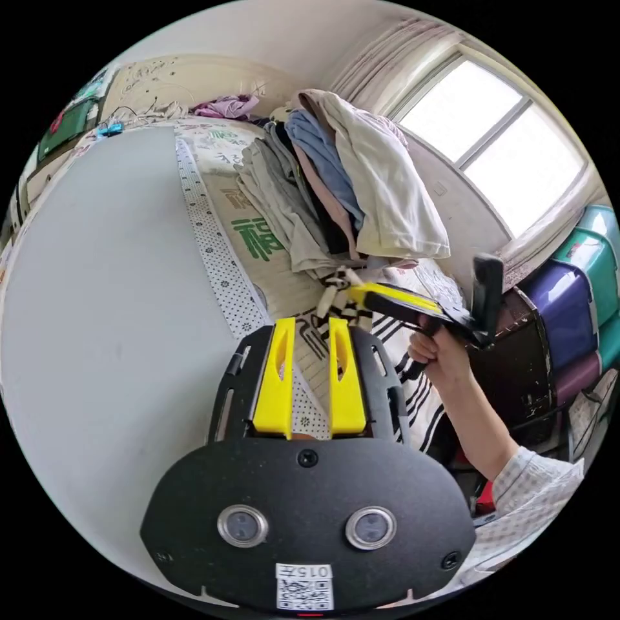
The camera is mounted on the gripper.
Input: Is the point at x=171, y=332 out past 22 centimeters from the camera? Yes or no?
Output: no
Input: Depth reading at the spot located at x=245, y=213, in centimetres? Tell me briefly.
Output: The depth of the spot located at x=245, y=213 is 33.1 centimeters.
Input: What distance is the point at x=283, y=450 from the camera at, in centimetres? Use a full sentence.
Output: The camera sees the point at x=283, y=450 at a depth of 4.7 centimeters.
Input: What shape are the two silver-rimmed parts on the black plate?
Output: They are round.
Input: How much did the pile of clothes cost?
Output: The photo can't show what the clothes cost, so I can't tell.
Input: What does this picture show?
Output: A fisheye view over a black gripper with yellow jaws shows a pile of clothes on a patterned bed cover, a hand holding another black and yellow gripper, a bright window and some colourful storage bins.
